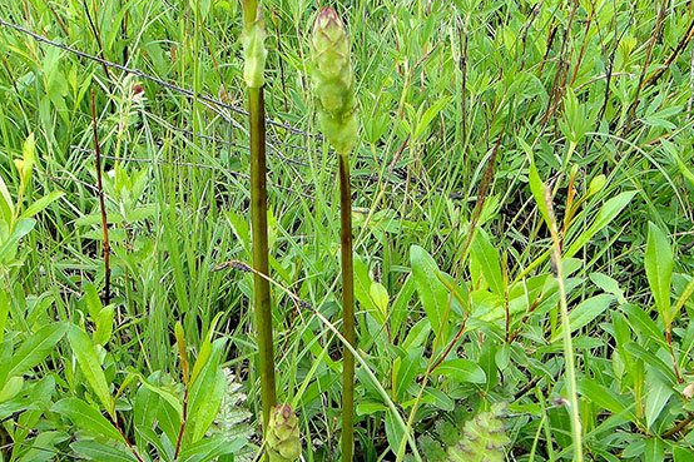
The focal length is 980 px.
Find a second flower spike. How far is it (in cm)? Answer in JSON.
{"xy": [333, 82], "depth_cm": 50.9}
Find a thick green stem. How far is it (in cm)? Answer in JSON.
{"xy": [262, 277], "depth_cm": 57.5}
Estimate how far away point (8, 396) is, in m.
0.741
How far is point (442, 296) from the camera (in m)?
0.818
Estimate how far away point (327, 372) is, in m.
0.884
